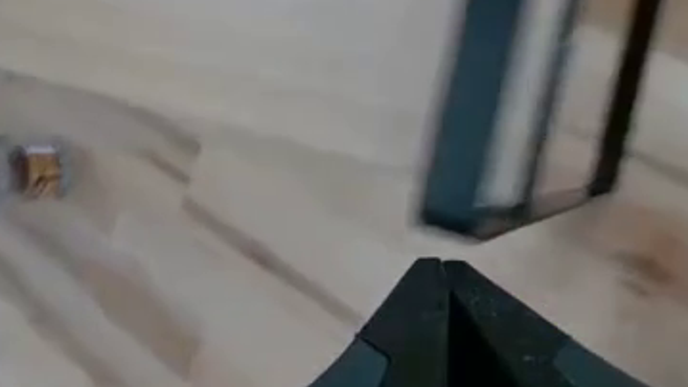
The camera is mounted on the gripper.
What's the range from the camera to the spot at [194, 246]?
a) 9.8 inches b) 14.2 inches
b) 14.2 inches
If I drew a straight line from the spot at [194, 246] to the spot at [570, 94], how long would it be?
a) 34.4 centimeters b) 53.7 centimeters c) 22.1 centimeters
c) 22.1 centimeters
